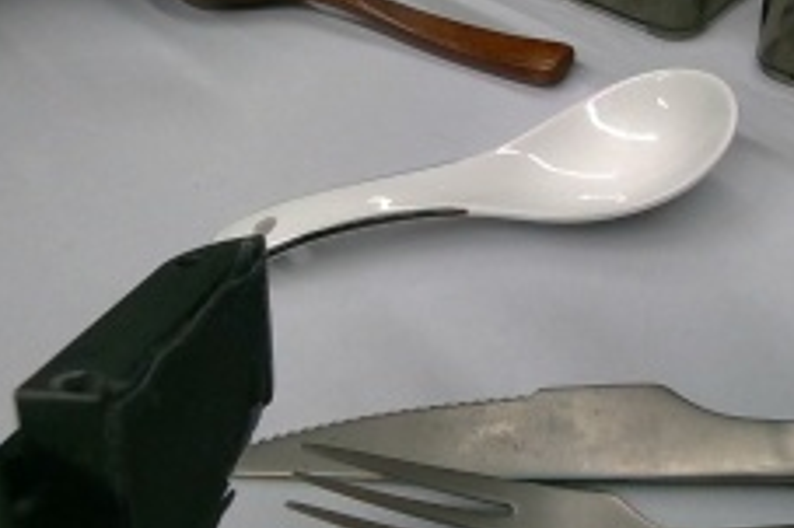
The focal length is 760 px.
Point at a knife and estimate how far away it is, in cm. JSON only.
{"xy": [596, 435], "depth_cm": 14.6}
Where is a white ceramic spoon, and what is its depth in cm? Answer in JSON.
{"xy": [627, 148], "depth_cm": 18.5}
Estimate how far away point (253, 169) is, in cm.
21.6
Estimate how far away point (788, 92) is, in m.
0.21
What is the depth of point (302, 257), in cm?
19.1
